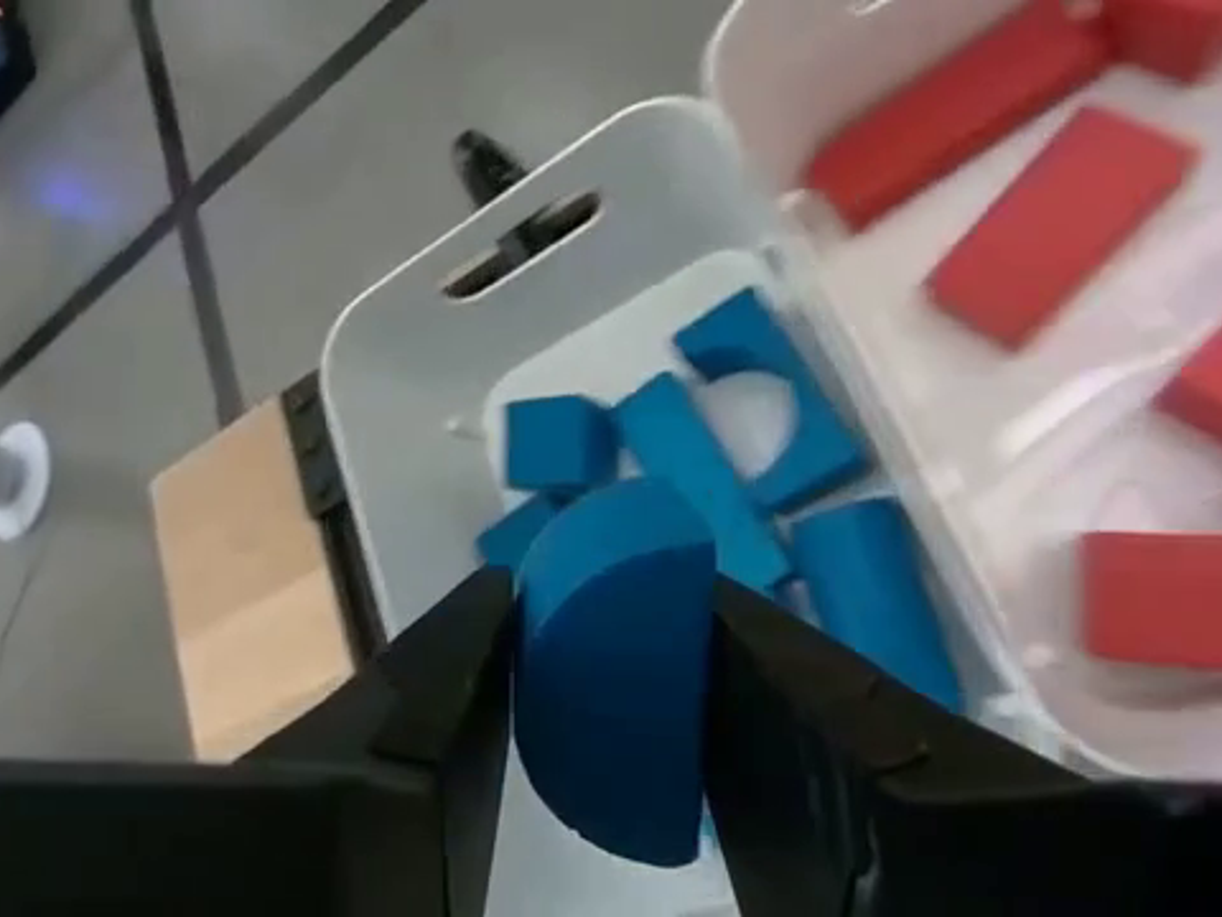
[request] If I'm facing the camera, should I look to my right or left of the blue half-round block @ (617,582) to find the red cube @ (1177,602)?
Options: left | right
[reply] left
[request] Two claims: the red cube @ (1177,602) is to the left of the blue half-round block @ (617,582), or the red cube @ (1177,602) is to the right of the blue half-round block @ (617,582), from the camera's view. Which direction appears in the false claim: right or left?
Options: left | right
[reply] left
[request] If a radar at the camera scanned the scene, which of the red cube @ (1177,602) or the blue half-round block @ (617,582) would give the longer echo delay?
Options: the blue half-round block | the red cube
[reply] the red cube
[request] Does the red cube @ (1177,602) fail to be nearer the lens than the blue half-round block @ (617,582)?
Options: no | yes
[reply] yes
